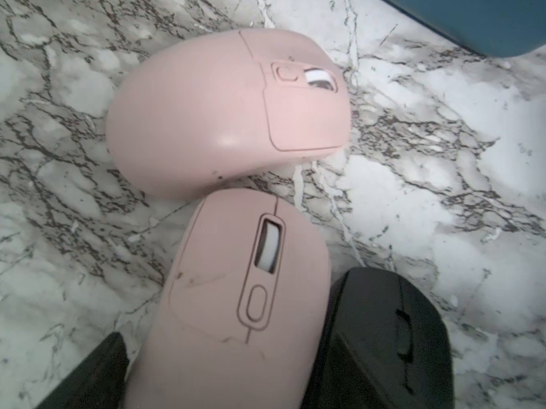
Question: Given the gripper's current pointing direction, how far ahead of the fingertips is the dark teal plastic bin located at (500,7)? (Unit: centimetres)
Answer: 10.6 centimetres.

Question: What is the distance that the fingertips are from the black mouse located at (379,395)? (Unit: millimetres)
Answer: 45 millimetres.

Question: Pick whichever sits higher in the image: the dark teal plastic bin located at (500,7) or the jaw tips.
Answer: The dark teal plastic bin located at (500,7).

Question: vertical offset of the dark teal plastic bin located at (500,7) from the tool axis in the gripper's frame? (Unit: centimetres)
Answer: Up: 10.8 centimetres.

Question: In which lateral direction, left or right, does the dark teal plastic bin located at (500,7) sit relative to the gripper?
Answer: Right.

